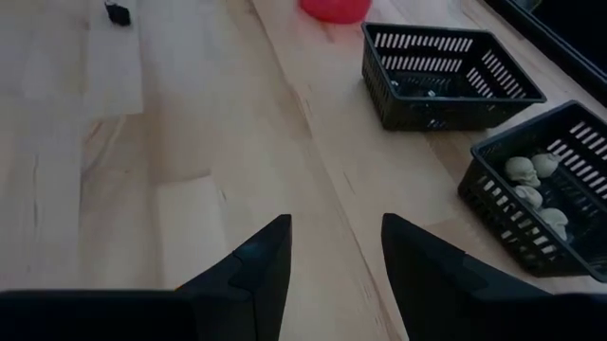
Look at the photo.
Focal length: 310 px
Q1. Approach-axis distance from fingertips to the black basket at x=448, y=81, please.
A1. 27.2 cm

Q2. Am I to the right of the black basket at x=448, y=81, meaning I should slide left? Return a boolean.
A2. false

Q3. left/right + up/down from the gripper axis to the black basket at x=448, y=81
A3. 15.2 cm right and 2.8 cm up

